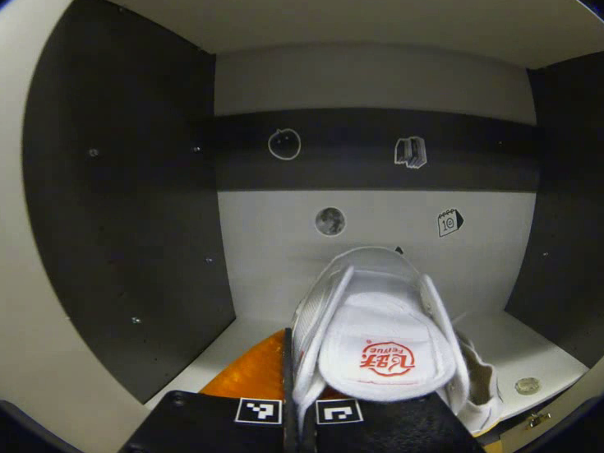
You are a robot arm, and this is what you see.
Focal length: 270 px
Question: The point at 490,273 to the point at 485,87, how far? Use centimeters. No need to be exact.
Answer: 43

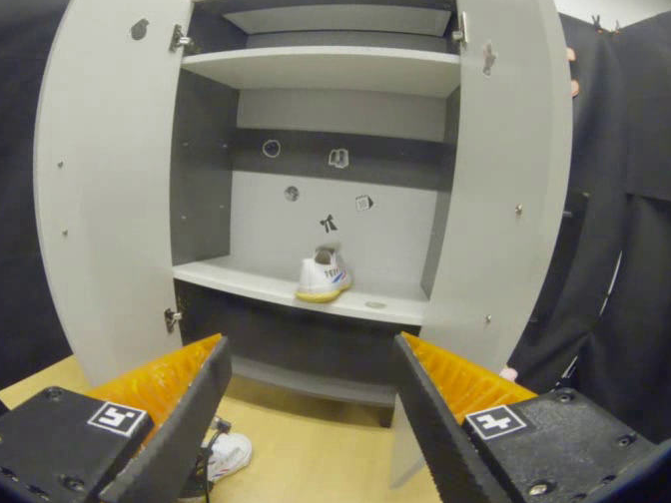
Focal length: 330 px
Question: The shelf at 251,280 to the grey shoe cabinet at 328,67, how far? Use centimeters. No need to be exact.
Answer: 46

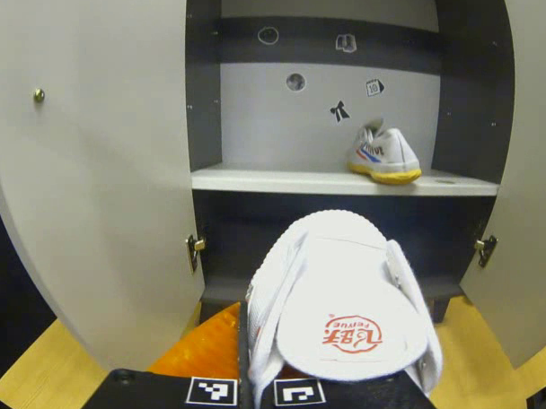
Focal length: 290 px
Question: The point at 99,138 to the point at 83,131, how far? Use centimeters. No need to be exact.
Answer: 2

